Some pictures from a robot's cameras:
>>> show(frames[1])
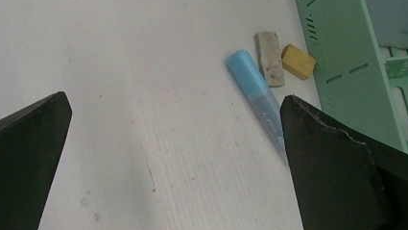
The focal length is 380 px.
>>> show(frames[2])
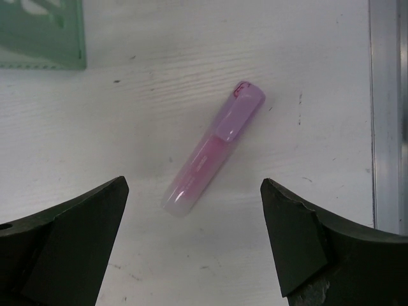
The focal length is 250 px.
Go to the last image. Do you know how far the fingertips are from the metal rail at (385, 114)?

The distance from the fingertips to the metal rail at (385, 114) is 166mm.

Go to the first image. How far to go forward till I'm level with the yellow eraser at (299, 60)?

The gripper's remaining advance to be level with the yellow eraser at (299, 60) is 152mm.

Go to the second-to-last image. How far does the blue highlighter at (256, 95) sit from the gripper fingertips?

The distance separating the blue highlighter at (256, 95) from the fingertips is 202mm.

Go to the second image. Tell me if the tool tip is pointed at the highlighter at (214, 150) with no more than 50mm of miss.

yes

